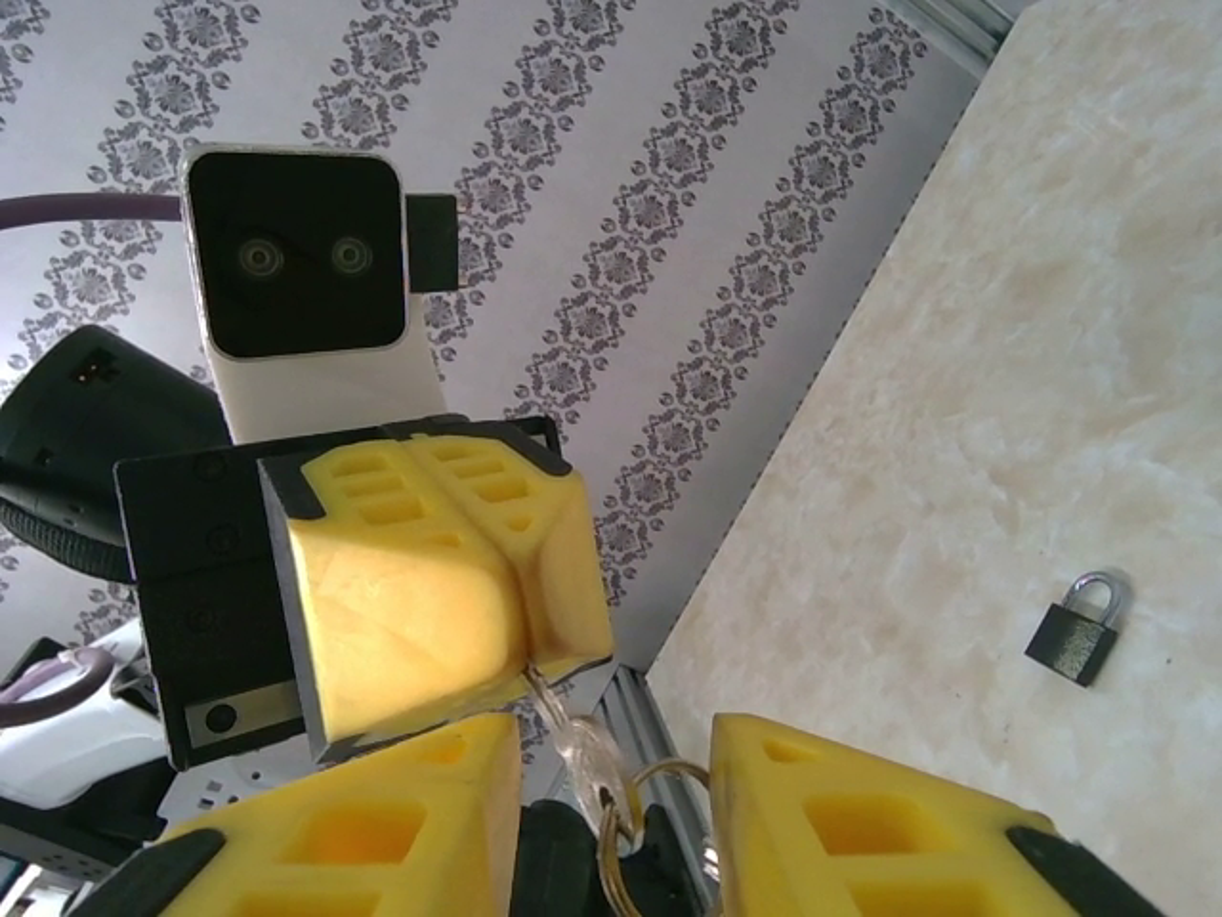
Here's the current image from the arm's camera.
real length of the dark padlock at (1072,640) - 5 cm
